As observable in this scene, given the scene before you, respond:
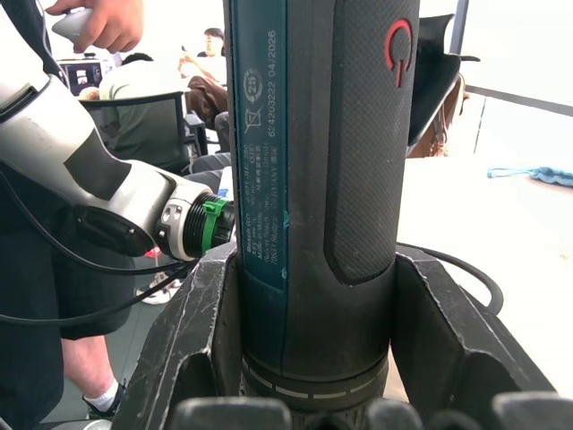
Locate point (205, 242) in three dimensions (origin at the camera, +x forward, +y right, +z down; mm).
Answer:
(269, -65, 26)

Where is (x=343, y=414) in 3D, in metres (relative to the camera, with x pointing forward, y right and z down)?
(0.078, 0.012, 0.046)

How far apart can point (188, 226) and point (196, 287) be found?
0.212m

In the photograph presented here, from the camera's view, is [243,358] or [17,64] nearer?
[243,358]

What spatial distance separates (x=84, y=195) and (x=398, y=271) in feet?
0.835

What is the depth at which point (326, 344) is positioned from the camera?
7.2 cm

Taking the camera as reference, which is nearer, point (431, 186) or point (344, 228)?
point (344, 228)

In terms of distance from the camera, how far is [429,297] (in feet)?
0.219

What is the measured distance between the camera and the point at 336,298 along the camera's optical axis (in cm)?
6.9

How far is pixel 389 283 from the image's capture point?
76 mm

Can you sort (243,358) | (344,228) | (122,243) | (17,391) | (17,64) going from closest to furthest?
(344,228)
(243,358)
(17,64)
(122,243)
(17,391)

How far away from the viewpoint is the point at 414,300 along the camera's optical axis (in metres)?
0.072

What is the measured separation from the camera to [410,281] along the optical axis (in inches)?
2.93

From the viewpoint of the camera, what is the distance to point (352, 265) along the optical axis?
6.7cm

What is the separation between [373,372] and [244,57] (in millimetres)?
71

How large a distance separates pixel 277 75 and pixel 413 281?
49 mm

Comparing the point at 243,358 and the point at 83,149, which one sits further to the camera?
the point at 83,149

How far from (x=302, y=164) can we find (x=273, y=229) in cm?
1.4

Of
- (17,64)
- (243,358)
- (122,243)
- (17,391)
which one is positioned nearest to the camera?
(243,358)

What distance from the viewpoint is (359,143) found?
0.200 ft

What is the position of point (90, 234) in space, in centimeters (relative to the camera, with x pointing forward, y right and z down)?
(27.7, -15.8, 2.1)

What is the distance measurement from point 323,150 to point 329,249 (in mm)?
18

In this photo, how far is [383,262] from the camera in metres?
0.072
